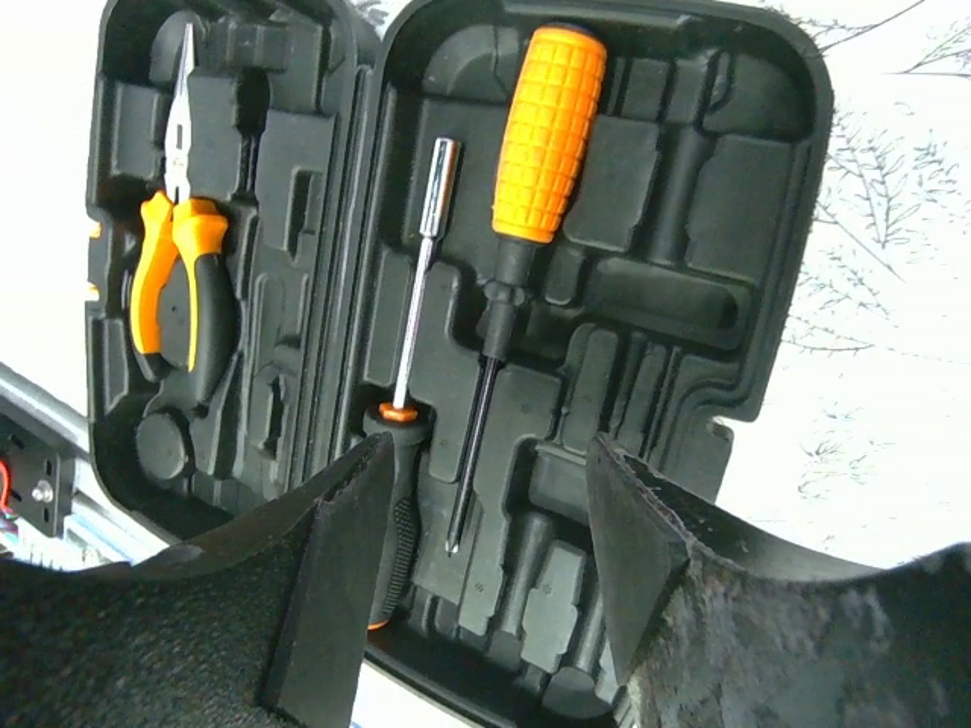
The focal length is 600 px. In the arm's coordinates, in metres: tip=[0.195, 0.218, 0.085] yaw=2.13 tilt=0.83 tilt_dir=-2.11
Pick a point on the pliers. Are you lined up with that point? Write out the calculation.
Pliers: at (187, 228)
Going straight down, the gripper lands at: (564, 402)
Error right in the picture ≈ -0.172 m
Error up in the picture ≈ 0.064 m
Picture right, in the arm's axes = (cos(yaw), sin(yaw)) = (cos(2.13), sin(2.13)) = (-0.531, 0.848)
Picture up, in the arm's axes = (-sin(yaw), cos(yaw)) = (-0.848, -0.531)
Move = error right × picture right + error up × picture up = -0.172 × (-0.531, 0.848) + 0.064 × (-0.848, -0.531) = (0.037, -0.180) m
Goal = tip + move = (0.195, 0.218) + (0.037, -0.180) = (0.232, 0.038) m
Length of the move = √(0.037² + (-0.180)²) = 0.184 m
Lined up (within 0.02 m)? 0.184 ≥ 0.02, so no
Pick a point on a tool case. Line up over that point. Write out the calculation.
Tool case: at (648, 334)
Going straight down, the gripper lands at: (564, 402)
Error right in the picture ≈ 0.027 m
Error up in the picture ≈ 0.024 m
Picture right, in the arm's axes = (cos(yaw), sin(yaw)) = (cos(2.13), sin(2.13)) = (-0.531, 0.848)
Picture up, in the arm's axes = (-sin(yaw), cos(yaw)) = (-0.848, -0.531)
Move = error right × picture right + error up × picture up = 0.027 × (-0.531, 0.848) + 0.024 × (-0.848, -0.531) = (-0.035, 0.010) m
Goal = tip + move = (0.195, 0.218) + (-0.035, 0.010) = (0.160, 0.228) m
Length of the move = √((-0.035)² + 0.010²) = 0.036 m
Lined up already (within 0.02 m)? 0.036 ≥ 0.02, so no
